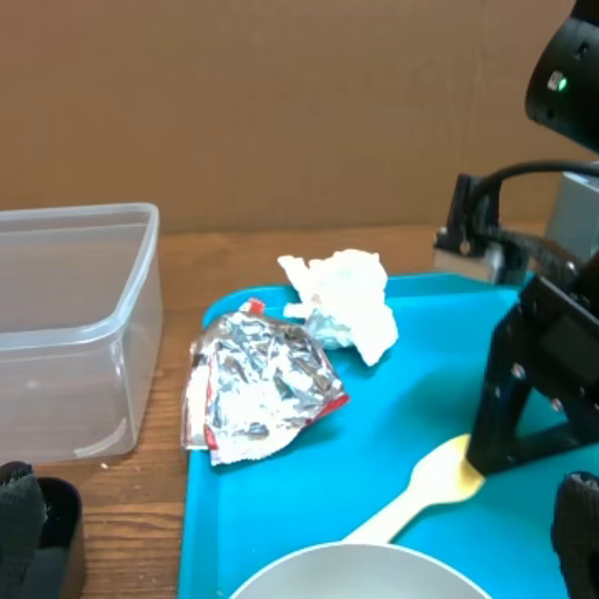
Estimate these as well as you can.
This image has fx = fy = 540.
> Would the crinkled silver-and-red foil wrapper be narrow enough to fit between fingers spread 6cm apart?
No.
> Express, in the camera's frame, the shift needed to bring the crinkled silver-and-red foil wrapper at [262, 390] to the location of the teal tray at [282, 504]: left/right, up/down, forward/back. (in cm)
Right 1.3cm, down 5.7cm, back 2.9cm.
